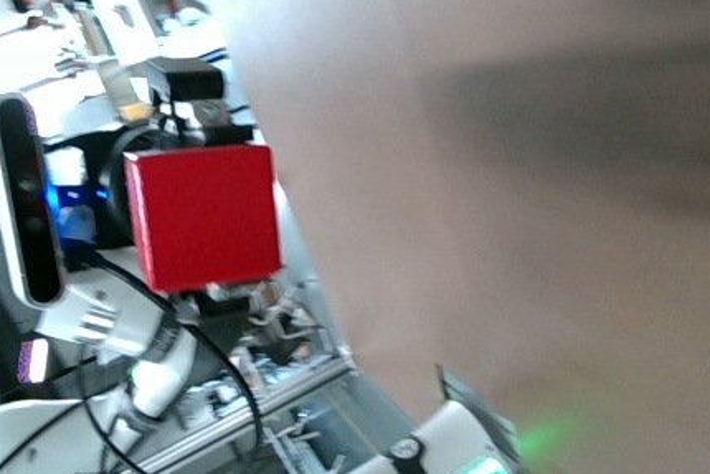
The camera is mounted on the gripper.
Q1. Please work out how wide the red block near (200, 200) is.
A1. 6.4cm

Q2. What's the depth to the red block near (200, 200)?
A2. 28.6cm

